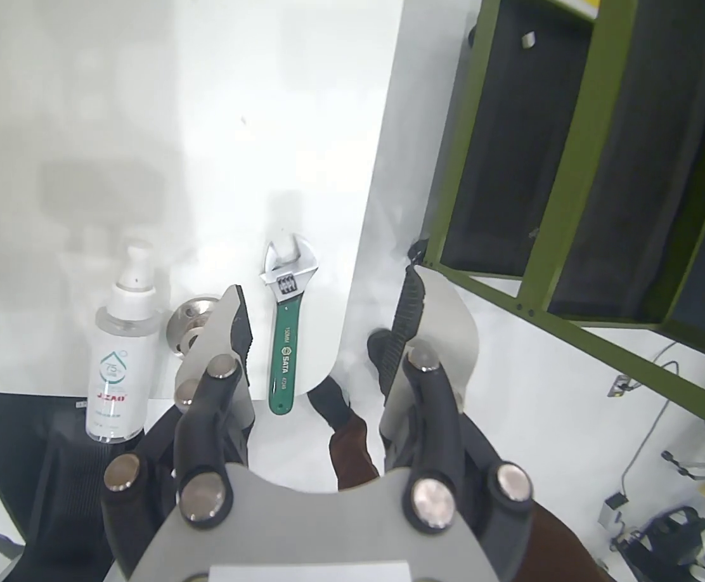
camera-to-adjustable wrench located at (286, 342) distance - 23.6 centimetres
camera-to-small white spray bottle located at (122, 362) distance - 18.0 centimetres
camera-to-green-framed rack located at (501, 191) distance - 79.9 centimetres
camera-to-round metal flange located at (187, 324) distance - 20.9 centimetres
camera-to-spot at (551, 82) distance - 75.1 centimetres
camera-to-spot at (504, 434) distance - 133.1 centimetres
